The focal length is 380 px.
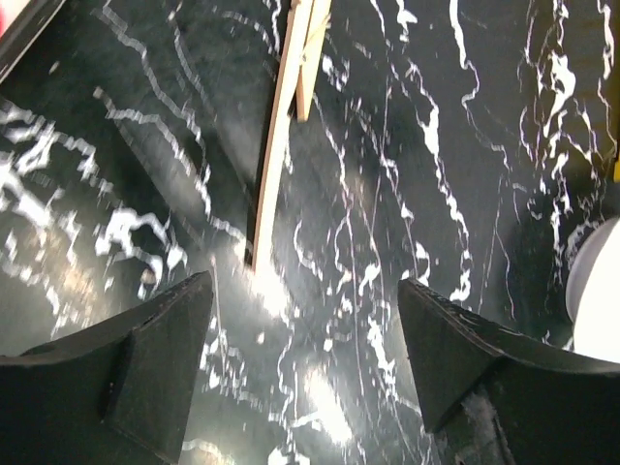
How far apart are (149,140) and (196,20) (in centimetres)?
5.9

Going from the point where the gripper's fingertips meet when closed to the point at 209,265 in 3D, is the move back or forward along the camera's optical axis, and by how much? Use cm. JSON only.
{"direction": "forward", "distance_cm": 5.7}

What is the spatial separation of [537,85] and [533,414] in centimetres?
28.0

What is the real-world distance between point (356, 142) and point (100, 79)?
133 millimetres

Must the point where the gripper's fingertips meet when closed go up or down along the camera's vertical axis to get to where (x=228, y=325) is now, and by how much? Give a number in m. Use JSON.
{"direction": "down", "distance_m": 0.033}

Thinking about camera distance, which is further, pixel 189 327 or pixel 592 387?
pixel 189 327

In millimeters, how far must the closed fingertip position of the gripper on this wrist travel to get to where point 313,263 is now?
83

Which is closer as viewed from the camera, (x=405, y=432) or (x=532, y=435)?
(x=532, y=435)

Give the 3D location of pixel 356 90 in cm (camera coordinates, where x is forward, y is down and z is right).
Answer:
(21.4, -8.3, 2.6)

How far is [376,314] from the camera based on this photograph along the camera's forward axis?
264 millimetres

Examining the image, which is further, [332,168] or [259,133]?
[332,168]

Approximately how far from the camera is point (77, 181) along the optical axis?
0.171 metres

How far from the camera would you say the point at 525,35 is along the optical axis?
0.832ft

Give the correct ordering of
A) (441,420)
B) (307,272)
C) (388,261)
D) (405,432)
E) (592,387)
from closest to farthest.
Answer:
(592,387) → (441,420) → (307,272) → (388,261) → (405,432)

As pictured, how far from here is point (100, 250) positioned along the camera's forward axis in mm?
182

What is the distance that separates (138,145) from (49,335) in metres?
0.102

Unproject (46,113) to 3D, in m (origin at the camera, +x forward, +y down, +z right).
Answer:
(0.159, -0.052, -0.113)

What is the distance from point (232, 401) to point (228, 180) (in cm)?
13.7

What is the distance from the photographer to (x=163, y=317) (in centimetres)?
9.7

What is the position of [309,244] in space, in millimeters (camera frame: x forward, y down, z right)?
(228, 5, -1)

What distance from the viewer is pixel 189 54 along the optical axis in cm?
17.5

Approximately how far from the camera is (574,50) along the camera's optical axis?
276 millimetres

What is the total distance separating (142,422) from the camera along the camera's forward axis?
8.6 cm

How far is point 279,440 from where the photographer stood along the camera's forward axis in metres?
0.258

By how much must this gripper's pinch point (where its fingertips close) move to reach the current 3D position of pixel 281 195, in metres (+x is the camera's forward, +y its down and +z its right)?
(0.063, -0.042, -0.015)

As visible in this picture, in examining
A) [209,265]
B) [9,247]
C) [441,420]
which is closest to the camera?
[441,420]

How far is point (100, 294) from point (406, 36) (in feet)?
0.719
